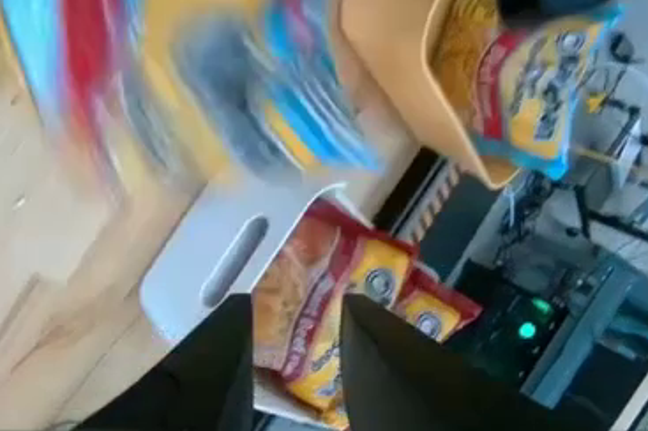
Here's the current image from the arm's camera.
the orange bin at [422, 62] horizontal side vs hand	Right.
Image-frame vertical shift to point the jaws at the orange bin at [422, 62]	Up.
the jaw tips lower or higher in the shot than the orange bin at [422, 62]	Lower.
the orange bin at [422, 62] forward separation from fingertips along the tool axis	23.6 centimeters.
